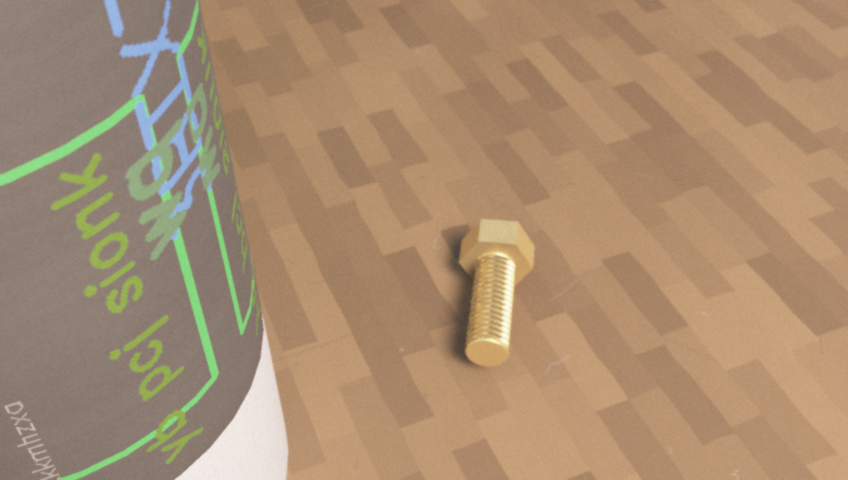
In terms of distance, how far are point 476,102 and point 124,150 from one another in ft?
0.61

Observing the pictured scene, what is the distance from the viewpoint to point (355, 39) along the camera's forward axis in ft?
1.04

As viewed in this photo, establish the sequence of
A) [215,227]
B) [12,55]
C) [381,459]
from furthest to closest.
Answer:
[381,459], [215,227], [12,55]

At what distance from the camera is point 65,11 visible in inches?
3.93

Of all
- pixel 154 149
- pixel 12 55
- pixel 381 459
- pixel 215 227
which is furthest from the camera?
pixel 381 459

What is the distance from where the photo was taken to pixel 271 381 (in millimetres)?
185

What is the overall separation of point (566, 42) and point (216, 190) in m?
0.20

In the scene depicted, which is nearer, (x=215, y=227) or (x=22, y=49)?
(x=22, y=49)

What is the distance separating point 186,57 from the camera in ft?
0.41

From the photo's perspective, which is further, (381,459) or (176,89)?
(381,459)

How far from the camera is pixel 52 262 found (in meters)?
0.12

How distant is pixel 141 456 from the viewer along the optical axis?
0.15 metres

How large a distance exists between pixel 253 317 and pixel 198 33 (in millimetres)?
55

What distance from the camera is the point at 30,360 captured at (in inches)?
4.79

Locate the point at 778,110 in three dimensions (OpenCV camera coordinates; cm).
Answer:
(10.7, -3.9, 28.7)

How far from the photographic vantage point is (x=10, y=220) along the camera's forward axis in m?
0.11

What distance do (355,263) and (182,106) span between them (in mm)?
123

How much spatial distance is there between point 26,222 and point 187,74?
0.03 m

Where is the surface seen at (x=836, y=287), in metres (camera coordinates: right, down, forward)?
(0.102, 0.012, 0.236)

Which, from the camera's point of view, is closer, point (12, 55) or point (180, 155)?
point (12, 55)

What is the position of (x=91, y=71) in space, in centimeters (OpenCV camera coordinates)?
(-3.7, -1.9, 10.6)

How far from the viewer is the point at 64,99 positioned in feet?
0.34

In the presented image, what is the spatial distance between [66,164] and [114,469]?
0.06 m
